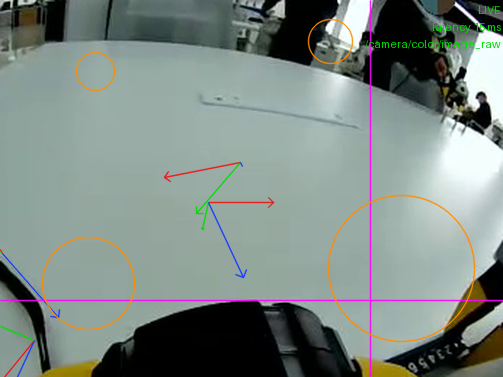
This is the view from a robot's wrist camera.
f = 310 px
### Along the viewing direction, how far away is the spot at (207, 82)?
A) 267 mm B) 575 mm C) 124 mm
B)

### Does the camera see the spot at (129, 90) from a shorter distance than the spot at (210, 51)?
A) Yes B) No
A)

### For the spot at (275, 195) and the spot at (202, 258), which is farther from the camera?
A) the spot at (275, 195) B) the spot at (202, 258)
A)

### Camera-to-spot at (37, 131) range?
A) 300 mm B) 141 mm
A)

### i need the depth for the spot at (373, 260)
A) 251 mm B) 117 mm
A)

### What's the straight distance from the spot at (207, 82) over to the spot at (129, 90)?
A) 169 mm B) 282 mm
A)

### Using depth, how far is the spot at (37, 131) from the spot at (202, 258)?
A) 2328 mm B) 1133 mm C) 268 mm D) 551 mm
C)

